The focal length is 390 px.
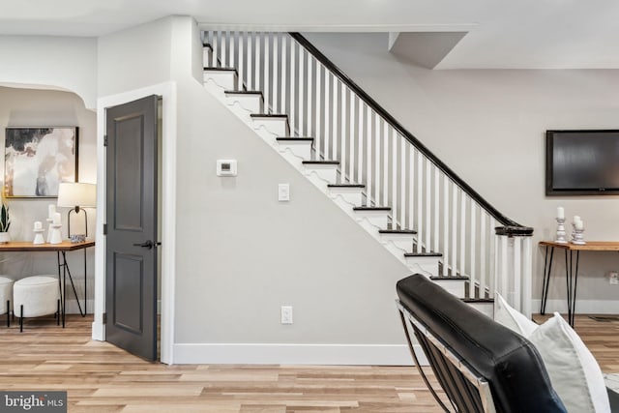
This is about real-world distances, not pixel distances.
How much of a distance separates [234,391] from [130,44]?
2.90 m

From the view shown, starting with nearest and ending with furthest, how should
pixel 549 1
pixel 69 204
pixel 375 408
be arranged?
1. pixel 375 408
2. pixel 549 1
3. pixel 69 204

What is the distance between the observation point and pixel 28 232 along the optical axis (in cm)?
436

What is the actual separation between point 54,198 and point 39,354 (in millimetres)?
1869

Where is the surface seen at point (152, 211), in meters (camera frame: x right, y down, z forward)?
(-1.23, 0.04, 3.04)

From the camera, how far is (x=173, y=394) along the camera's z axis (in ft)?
8.39

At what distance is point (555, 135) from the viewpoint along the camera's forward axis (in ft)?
14.3

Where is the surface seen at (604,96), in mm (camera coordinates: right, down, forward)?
(3336, -1249, 4410)

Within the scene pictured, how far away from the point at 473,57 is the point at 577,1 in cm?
123

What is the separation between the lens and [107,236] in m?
3.44

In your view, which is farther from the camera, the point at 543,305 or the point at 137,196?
the point at 543,305

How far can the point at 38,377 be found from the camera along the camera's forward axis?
9.04 ft

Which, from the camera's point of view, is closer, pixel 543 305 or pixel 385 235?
pixel 385 235

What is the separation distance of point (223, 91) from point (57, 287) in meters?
2.66

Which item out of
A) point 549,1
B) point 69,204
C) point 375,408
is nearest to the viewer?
point 375,408

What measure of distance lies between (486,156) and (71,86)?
171 inches

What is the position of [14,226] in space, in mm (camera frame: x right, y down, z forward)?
(-3280, 226, 4336)

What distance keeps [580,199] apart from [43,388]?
17.5 feet

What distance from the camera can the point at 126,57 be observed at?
3342mm

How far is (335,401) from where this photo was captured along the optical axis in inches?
97.2

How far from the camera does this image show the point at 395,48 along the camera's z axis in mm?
4301

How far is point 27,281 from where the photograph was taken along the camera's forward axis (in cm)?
383

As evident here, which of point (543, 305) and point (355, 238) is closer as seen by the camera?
point (355, 238)
